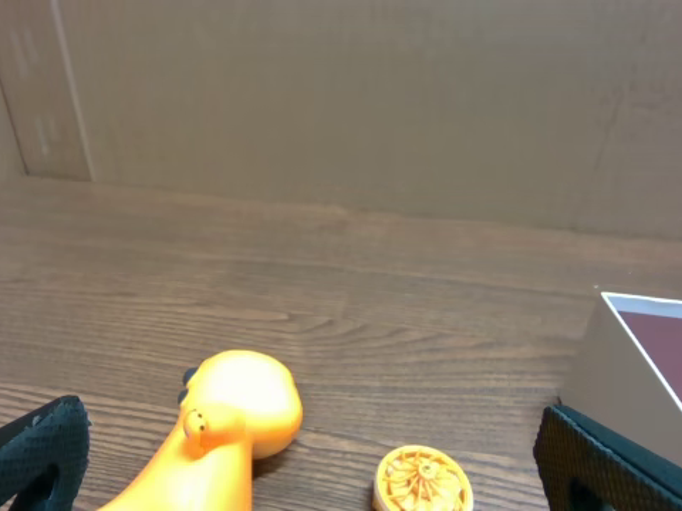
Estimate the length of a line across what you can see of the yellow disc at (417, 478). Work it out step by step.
Actual size ≈ 5.0 cm
Edge pixels: (375, 478), (466, 478)
Apparent size = 466 − 375 = 91 px
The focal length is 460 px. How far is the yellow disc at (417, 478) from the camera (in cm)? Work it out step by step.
Depth = focal length × actual size ÷ apparent size = 460 × 5.0 ÷ 91 = 25.3 cm
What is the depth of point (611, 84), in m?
0.498
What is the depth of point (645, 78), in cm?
49.1
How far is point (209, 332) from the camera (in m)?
0.386
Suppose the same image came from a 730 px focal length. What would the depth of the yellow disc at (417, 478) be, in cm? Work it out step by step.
Depth = focal length × actual size ÷ apparent size = 730 × 5.0 ÷ 91 = 40.1 cm
